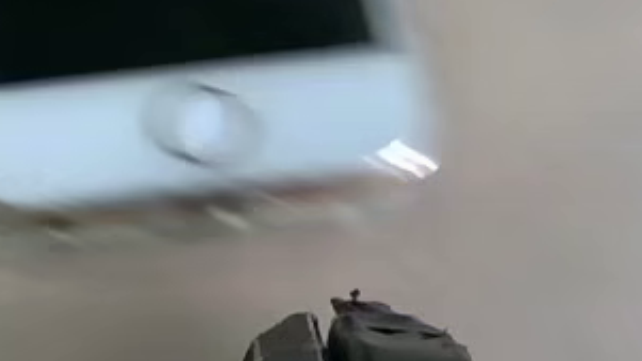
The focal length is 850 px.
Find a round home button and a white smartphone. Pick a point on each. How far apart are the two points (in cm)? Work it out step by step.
Round home button: pixel (203, 122), depth ≈ 10.5 cm
White smartphone: pixel (276, 52), depth ≈ 11.0 cm
Offset across the image ≈ 1.4 cm
Depth offset = 11.0 - 10.5 = 0.5 cm
Straight-line distance = √(offset across the image² + depth offset²) = √(1.4² + 0.5²) = 1.5 cm
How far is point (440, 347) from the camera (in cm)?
7.8
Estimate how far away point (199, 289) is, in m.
0.114
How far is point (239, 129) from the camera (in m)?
0.106
